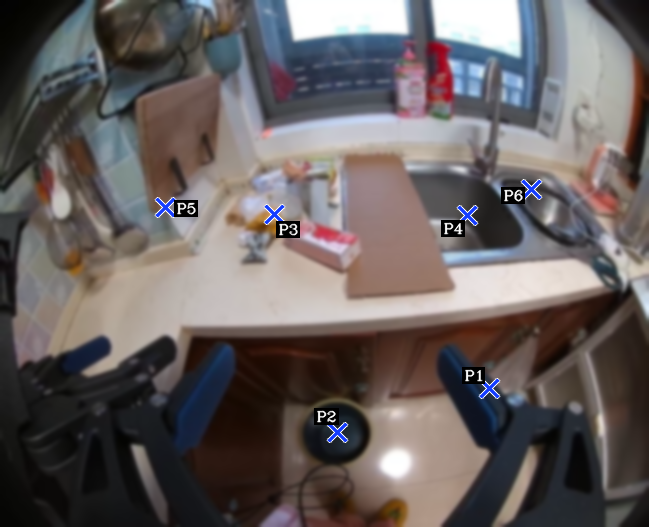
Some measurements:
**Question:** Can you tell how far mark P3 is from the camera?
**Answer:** 46.3 cm.

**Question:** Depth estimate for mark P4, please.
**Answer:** 67.2 cm.

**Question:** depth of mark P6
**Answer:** 54.3 cm.

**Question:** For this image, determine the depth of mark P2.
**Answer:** 85.8 cm.

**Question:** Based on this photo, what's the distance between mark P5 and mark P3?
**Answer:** 23.0 cm.

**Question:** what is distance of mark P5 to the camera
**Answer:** 40.3 cm.

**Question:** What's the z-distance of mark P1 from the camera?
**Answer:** 7.2 cm.

